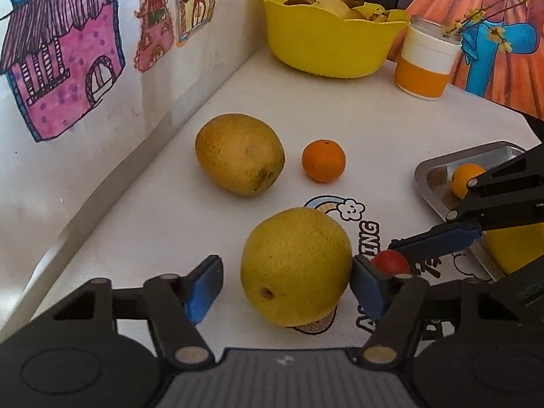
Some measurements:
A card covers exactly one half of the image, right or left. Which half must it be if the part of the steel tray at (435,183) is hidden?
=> right
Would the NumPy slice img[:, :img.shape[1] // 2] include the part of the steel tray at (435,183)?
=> no
